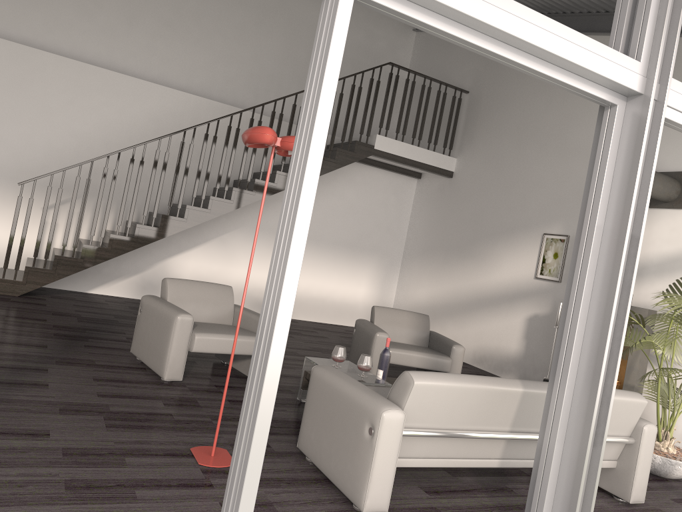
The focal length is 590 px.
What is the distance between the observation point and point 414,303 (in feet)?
31.7

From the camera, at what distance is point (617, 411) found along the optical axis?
11.8 feet

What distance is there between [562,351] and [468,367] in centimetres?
531

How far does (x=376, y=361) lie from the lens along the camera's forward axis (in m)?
5.61

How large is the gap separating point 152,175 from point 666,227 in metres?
5.86

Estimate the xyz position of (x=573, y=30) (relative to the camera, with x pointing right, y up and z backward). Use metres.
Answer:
(1.00, 0.87, -2.54)

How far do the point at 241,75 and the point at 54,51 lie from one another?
2.79 metres

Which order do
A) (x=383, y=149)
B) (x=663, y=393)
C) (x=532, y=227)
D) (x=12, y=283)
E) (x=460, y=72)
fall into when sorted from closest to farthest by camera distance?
(x=663, y=393), (x=12, y=283), (x=532, y=227), (x=383, y=149), (x=460, y=72)

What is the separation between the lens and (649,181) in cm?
277

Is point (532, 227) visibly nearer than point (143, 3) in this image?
Yes

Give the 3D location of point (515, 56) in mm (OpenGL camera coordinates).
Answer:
(740, 751, -2508)

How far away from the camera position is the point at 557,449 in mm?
2774

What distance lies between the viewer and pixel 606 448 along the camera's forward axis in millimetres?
3692

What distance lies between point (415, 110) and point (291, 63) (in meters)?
2.39

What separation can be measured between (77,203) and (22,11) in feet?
9.56

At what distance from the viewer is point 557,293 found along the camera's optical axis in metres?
7.13

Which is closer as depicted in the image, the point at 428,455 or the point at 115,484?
the point at 115,484

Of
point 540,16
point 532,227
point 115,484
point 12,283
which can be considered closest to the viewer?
point 540,16

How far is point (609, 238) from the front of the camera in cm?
279

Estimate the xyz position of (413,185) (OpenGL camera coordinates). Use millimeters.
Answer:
(1266, 823, -10248)

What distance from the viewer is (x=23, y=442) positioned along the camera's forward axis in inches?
115

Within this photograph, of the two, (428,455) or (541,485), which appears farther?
(428,455)

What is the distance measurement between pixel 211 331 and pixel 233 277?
4337 millimetres
